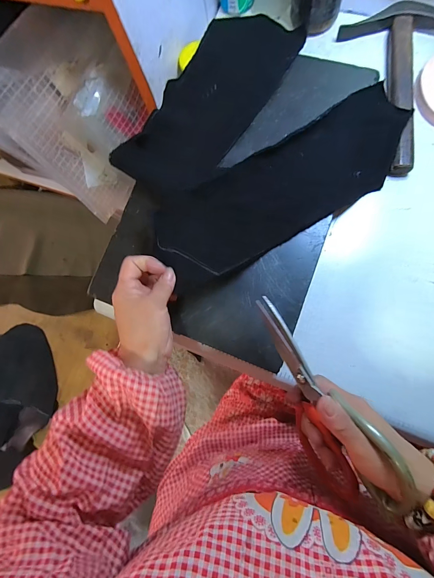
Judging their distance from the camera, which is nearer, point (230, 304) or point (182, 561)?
point (182, 561)

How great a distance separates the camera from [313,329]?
0.350 m

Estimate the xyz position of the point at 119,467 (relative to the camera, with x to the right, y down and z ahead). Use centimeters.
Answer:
(-9.3, 17.0, 27.4)

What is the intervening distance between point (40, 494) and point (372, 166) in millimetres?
481

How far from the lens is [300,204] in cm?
34.7

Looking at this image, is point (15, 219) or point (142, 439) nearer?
point (142, 439)

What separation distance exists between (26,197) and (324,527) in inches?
32.56

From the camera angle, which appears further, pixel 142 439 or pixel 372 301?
pixel 372 301

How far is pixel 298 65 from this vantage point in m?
0.382

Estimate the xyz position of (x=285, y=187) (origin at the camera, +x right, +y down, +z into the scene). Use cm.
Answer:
(8.3, -12.3, 35.1)

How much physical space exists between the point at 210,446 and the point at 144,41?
1.703 feet

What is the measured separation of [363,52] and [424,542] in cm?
55.1

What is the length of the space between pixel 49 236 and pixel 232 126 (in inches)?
20.36

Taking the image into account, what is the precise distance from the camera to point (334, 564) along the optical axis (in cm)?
18.6

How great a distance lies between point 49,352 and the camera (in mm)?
628

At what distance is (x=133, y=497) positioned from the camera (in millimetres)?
303

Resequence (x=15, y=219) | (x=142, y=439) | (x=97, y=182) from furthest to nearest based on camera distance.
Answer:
1. (x=15, y=219)
2. (x=97, y=182)
3. (x=142, y=439)

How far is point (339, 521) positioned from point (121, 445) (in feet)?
0.602

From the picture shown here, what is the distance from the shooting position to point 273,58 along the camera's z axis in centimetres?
38.4

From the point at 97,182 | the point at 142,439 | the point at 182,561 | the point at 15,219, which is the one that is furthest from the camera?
the point at 15,219

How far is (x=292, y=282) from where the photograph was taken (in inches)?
13.26

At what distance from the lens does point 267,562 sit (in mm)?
185

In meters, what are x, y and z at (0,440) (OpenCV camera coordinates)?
(-0.444, 0.311, 0.593)
